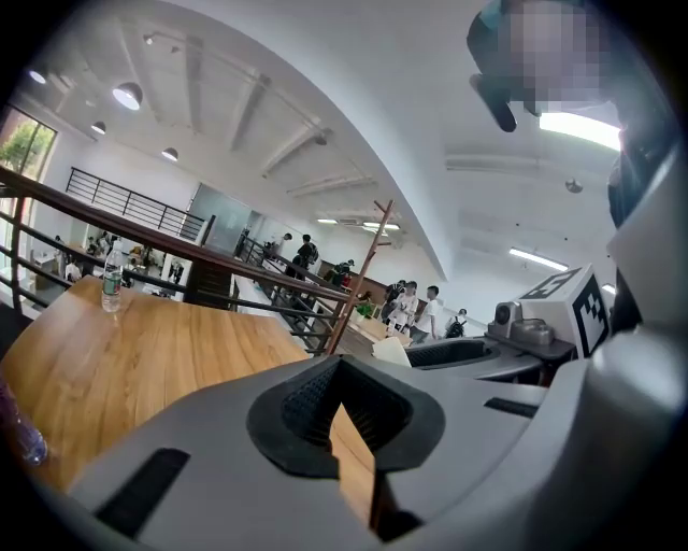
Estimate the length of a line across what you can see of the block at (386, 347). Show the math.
Physical size ≈ 2.5 cm
Edge pixels: (373, 344), (406, 352)
Size in the image = √((406 - 373)² + (352 - 344)²) = 34 px
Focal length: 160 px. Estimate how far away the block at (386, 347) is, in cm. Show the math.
Depth = focal length × physical size / size in the image = 160 × 2.5 / 34 = 11.8 cm
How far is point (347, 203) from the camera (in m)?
4.80
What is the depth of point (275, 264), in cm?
317.2
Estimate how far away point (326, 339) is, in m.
1.63
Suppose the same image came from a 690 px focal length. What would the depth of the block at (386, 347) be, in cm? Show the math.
Depth = focal length × physical size / size in the image = 690 × 2.5 / 34 = 50.7 cm
